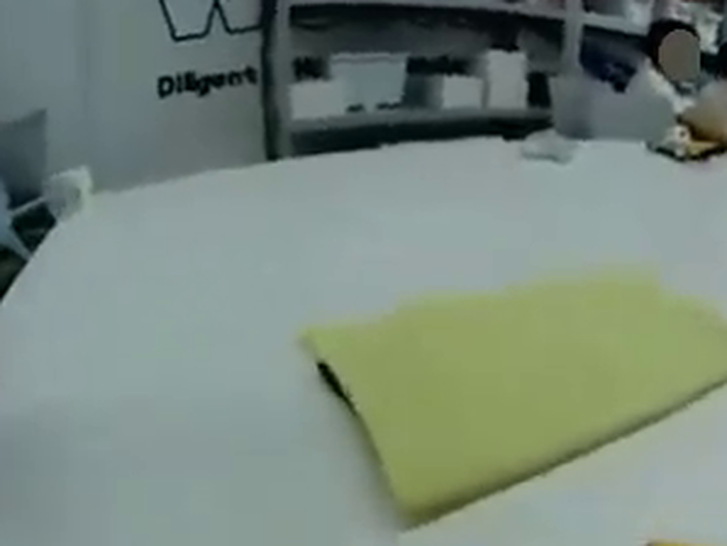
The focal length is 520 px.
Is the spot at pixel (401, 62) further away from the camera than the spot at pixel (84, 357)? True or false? True.
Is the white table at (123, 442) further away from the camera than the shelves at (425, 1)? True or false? False.
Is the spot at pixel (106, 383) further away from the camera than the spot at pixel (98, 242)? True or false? False.
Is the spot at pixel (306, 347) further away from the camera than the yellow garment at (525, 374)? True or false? True.
